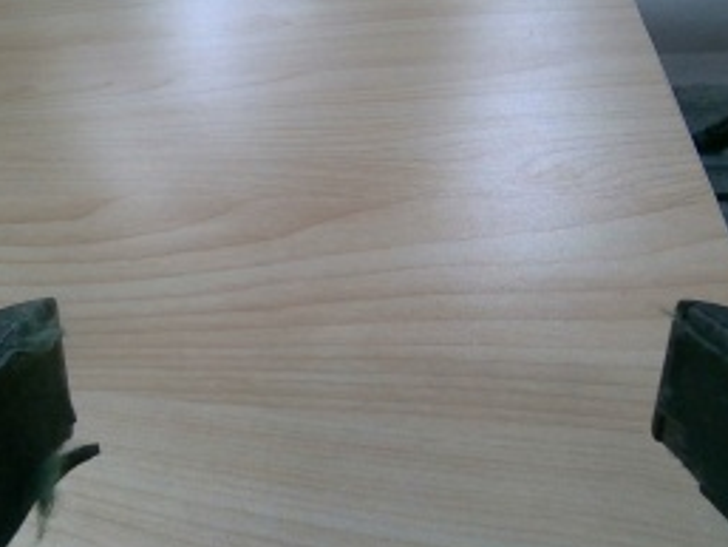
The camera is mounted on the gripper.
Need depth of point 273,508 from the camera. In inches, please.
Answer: 5.2
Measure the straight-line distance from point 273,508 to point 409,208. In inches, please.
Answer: 4.3
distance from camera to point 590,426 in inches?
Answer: 5.6
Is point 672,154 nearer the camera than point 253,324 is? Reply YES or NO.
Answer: NO.
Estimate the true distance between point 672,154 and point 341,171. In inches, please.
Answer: 4.4
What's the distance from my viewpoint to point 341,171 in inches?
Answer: 8.8
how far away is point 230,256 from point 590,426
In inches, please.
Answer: 4.5
